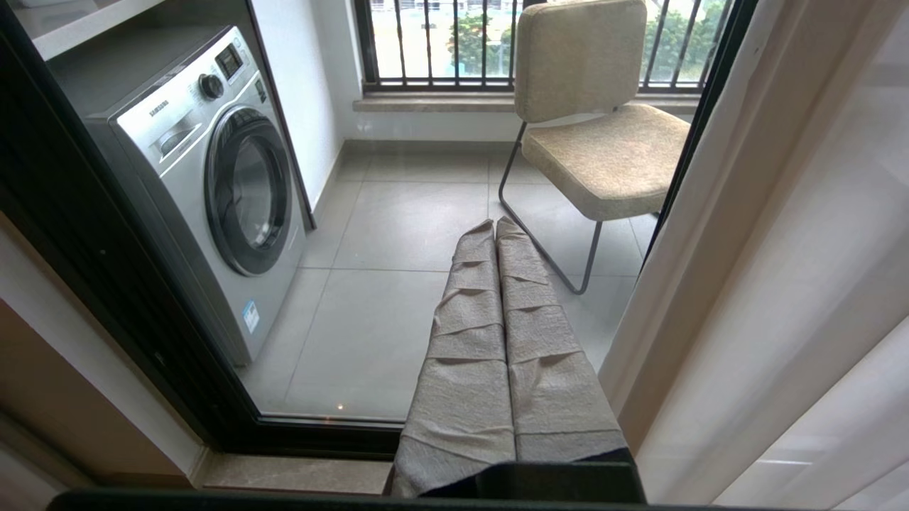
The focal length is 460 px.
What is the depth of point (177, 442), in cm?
104.5
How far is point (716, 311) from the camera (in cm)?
50.8
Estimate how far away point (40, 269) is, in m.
0.72
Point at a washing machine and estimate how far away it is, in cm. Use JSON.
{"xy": [165, 89], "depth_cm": 97.3}
